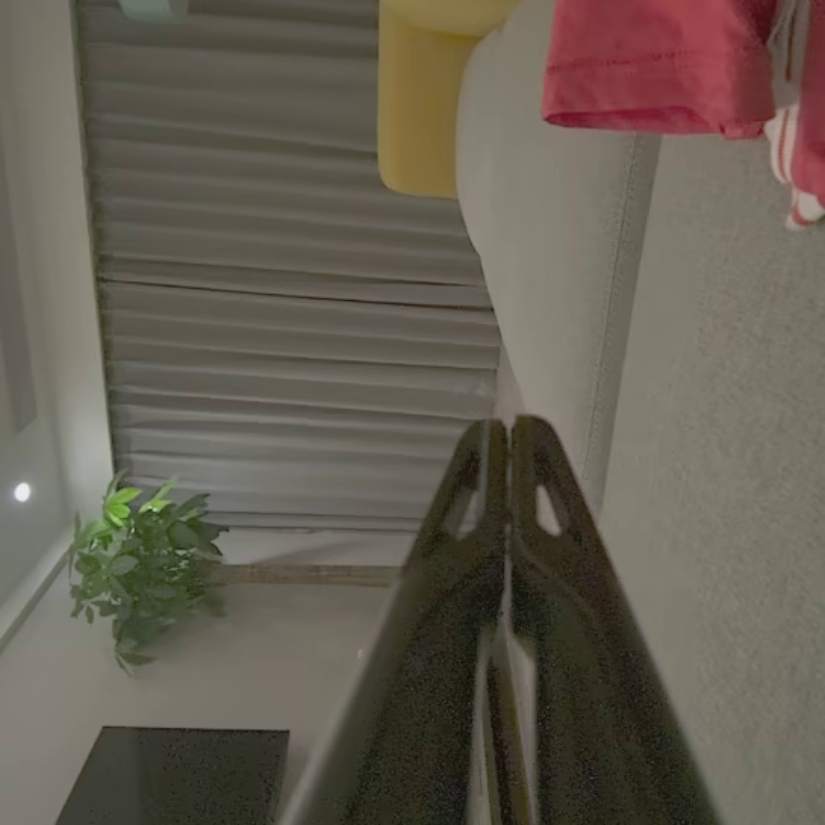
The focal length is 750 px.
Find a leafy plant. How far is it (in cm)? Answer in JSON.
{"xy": [141, 547], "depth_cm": 327.2}
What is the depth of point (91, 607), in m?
3.26
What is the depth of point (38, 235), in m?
3.50
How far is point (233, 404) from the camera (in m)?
3.96
